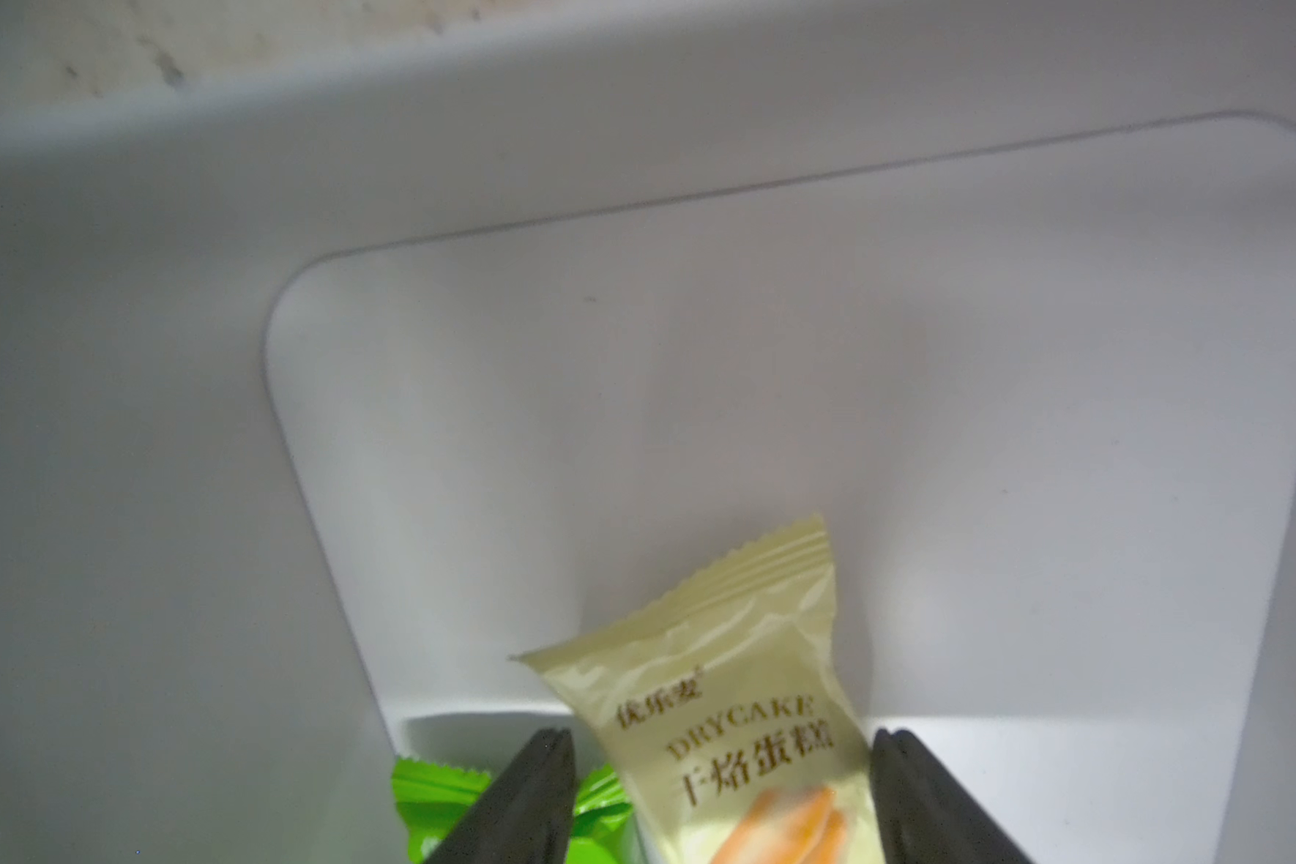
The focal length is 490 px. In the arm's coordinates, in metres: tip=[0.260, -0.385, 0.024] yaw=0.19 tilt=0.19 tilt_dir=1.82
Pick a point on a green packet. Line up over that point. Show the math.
Green packet: at (436, 791)
Going straight down, the gripper lands at: (700, 729)
Gap right in the picture: about -0.055 m
Gap up in the picture: about -0.017 m
Picture right, in the arm's axes = (cos(yaw), sin(yaw)) = (cos(0.19), sin(0.19)) = (0.982, 0.189)
Picture up, in the arm's axes = (-sin(yaw), cos(yaw)) = (-0.189, 0.982)
Move = gap right * picture right + gap up * picture up = -0.055 * (0.982, 0.189) + (-0.017) * (-0.189, 0.982) = (-0.051, -0.027) m
Target = tip + move = (0.260, -0.385) + (-0.051, -0.027) = (0.209, -0.412) m
Length of the move = sqrt((-0.051)^2 + (-0.027)^2) = 0.058 m
Lined up before moving (within 0.02 m)? 0.058 >= 0.02, so no
